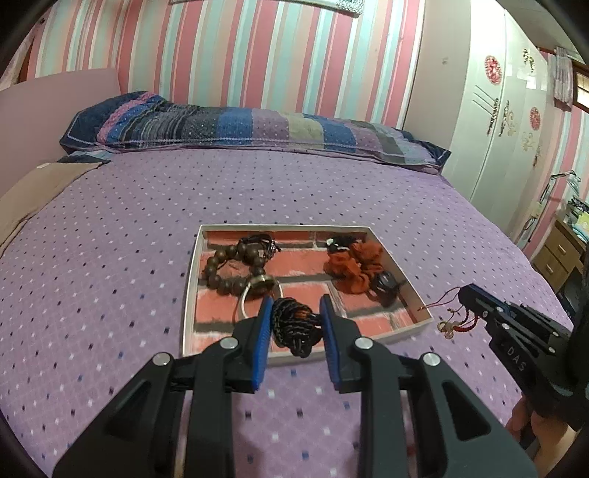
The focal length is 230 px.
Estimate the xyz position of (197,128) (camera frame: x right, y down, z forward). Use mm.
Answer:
(-436, -506, 858)

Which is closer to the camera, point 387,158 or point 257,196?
point 257,196

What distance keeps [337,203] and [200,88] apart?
138.5cm

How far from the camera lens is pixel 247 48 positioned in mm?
1094

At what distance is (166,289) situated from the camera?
0.291 metres

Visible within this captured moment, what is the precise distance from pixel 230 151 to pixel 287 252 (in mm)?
654

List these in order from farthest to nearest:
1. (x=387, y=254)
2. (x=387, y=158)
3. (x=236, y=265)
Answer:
(x=387, y=158)
(x=387, y=254)
(x=236, y=265)

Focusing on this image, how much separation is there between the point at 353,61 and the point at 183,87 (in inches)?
48.39

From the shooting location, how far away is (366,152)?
103.0cm

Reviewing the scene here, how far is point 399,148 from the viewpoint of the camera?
1.115m

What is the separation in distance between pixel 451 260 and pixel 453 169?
1.057 metres

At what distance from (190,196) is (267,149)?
1.688 feet

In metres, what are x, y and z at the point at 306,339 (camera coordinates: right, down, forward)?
(0.006, 0.047, 0.102)

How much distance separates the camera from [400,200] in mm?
703

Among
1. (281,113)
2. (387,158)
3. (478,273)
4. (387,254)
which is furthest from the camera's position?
(281,113)

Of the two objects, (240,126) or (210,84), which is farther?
(210,84)

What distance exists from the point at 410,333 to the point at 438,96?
5.159 ft

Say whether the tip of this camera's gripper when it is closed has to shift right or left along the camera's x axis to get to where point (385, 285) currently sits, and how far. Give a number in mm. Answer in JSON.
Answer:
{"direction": "right", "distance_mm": 139}

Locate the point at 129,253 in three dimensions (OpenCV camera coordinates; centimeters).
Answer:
(-29.9, 2.2, 33.1)

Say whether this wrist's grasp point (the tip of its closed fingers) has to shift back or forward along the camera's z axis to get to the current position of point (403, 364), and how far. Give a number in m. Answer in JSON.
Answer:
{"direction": "back", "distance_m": 0.066}

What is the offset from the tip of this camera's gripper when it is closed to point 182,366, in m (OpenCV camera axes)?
(-0.040, 0.010, -0.066)

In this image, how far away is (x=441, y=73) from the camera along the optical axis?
0.963 m

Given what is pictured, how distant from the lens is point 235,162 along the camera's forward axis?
2.511ft

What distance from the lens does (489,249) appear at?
0.539 meters

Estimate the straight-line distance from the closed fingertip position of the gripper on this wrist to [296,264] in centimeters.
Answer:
24.9

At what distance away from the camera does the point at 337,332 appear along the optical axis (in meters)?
0.082

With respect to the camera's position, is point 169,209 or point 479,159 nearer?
point 169,209
